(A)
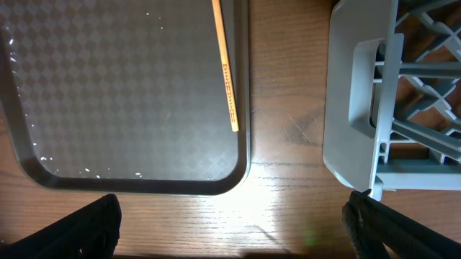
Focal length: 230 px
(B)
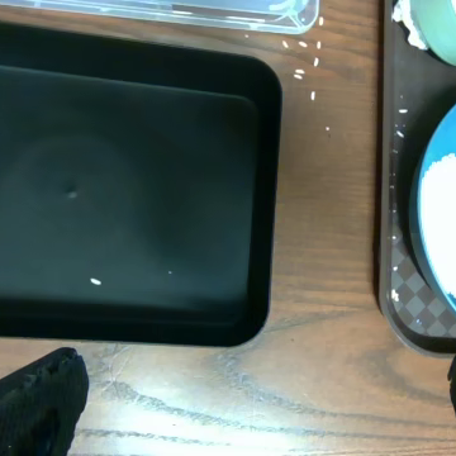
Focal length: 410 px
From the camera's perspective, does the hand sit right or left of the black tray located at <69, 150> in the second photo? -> right
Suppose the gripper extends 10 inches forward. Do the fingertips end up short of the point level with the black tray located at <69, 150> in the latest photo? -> nope
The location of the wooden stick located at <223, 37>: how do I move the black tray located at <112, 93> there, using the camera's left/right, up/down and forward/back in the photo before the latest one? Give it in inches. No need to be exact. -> 5 inches to the right, 2 inches up and 1 inch back
